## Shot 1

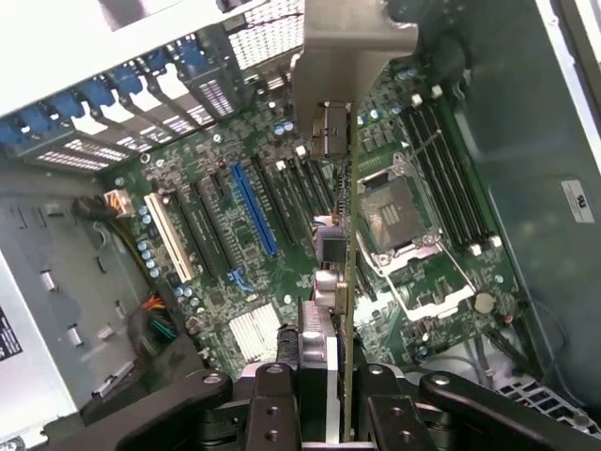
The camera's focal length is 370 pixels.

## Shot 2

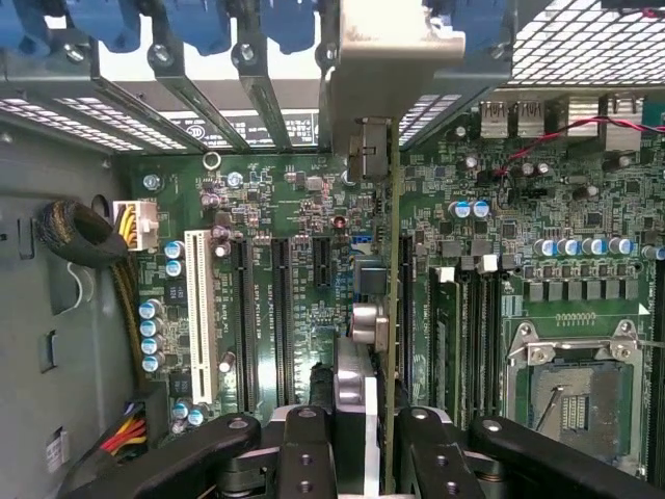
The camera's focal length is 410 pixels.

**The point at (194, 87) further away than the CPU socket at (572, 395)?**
no

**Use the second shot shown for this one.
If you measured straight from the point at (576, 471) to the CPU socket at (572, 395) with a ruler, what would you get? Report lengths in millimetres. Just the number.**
163

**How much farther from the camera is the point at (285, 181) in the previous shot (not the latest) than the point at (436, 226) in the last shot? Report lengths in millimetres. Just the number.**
132

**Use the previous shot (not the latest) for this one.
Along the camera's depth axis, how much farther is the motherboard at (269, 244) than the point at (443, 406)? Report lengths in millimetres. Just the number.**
244

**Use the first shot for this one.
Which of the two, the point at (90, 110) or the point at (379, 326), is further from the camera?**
point at (379, 326)

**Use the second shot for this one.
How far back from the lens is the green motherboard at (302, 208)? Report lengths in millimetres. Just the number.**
208

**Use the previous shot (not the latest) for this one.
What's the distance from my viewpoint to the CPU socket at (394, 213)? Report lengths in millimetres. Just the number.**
347

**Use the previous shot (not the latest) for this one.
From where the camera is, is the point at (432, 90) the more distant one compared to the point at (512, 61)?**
yes

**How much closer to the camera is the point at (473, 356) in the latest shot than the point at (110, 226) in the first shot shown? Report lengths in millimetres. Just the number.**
113

